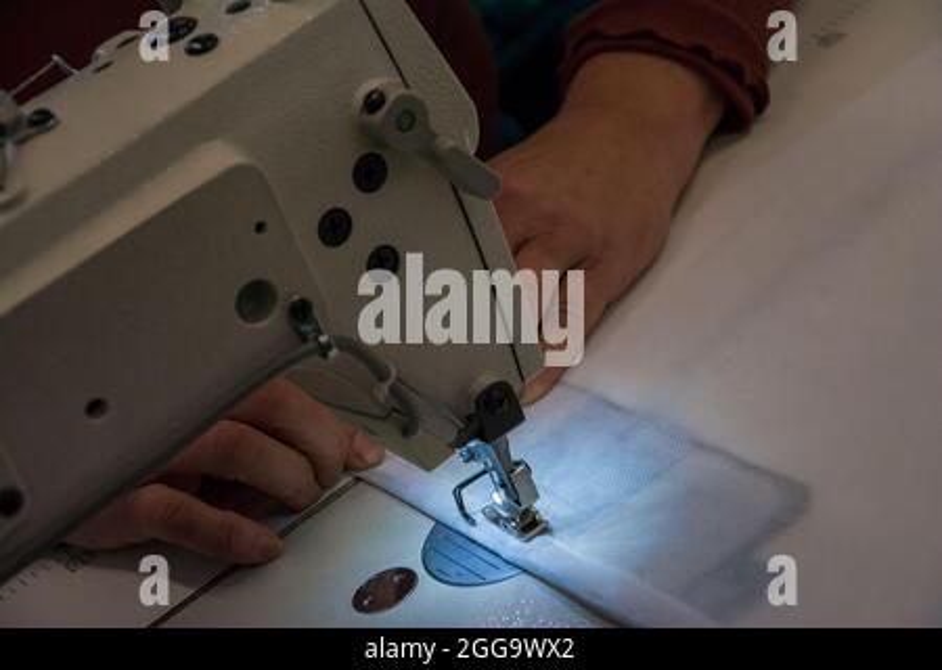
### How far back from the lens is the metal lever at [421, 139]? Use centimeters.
59.6 centimetres or so.

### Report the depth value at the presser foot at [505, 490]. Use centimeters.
I'd estimate 68.3 centimetres.

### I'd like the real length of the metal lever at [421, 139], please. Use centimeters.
It measures roughly 5.1 centimetres.

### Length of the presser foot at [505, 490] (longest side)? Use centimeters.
Approximately 4.0 centimetres.

